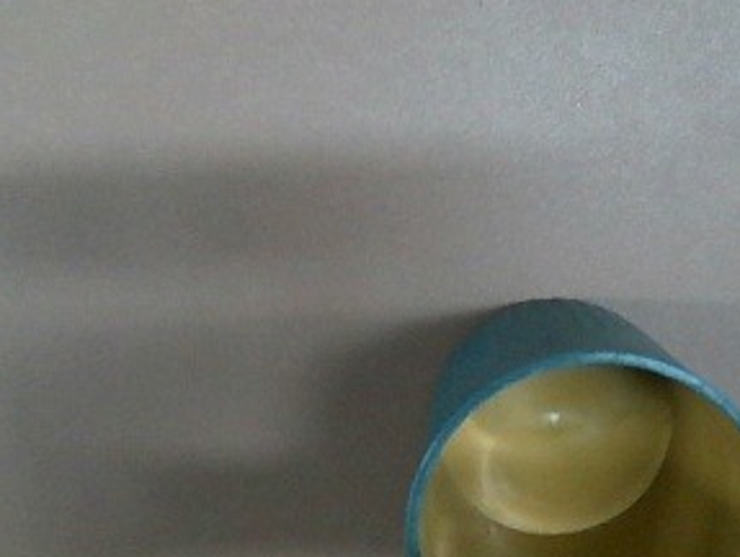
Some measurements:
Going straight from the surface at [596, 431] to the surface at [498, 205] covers 0.074 metres.
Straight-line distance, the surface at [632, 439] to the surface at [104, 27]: 0.196 metres.
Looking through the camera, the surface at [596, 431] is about 0.297 metres away.
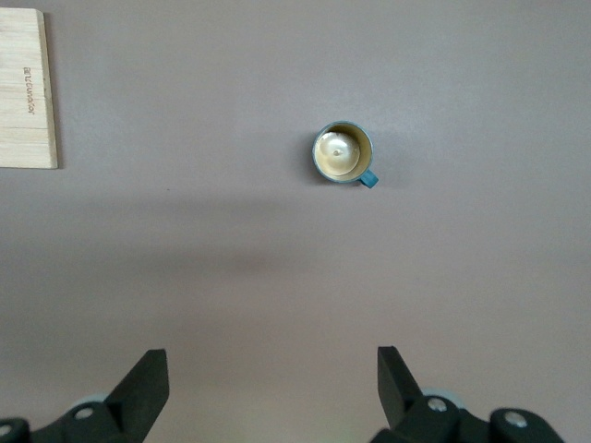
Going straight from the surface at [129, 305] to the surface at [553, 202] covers 0.746 metres.
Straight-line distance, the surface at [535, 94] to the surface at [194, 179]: 0.555 metres.
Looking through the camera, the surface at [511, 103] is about 0.551 metres away.
